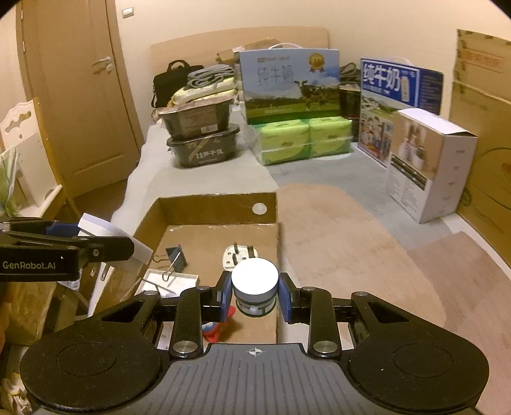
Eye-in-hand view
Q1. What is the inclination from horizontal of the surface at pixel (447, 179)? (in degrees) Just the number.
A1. 89

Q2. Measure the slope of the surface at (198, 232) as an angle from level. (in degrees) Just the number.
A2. 2

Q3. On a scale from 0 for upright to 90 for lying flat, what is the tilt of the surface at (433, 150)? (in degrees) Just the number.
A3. 0

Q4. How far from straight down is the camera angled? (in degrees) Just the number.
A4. 54

